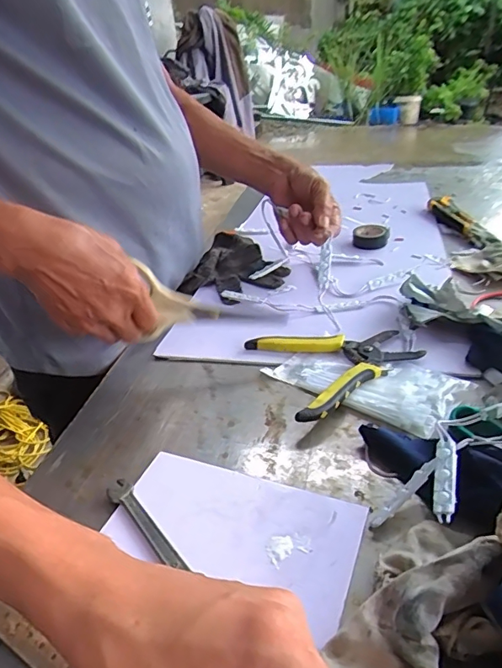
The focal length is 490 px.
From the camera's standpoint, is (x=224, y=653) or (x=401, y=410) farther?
(x=401, y=410)

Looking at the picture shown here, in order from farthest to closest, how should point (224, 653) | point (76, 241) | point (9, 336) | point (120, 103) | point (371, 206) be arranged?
point (371, 206), point (9, 336), point (120, 103), point (76, 241), point (224, 653)

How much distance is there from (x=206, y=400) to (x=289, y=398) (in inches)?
3.02

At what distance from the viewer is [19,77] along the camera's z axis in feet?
1.443

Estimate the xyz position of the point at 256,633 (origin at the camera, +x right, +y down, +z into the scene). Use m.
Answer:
(0.002, 0.103, 0.168)

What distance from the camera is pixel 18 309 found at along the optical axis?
1.641 ft

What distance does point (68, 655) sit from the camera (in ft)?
0.587

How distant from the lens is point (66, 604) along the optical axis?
184mm

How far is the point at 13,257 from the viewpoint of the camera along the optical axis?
371 mm

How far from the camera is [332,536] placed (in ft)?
1.058

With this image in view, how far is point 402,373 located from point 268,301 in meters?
0.196

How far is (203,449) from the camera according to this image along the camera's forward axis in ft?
1.325

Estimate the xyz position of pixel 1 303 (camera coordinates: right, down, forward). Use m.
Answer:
(-0.263, -0.032, 0.516)

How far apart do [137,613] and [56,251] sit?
279mm

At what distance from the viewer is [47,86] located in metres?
0.448

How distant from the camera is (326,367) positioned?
1.569 ft

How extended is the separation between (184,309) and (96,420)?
0.432ft

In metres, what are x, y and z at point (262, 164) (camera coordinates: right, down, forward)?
(0.016, -0.233, 0.672)

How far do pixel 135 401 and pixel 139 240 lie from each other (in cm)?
17.7

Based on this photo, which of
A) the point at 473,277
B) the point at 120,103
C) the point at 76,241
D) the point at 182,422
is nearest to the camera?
the point at 76,241

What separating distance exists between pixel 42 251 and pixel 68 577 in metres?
0.257

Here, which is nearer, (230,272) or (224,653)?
(224,653)

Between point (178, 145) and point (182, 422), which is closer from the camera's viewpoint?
point (182, 422)
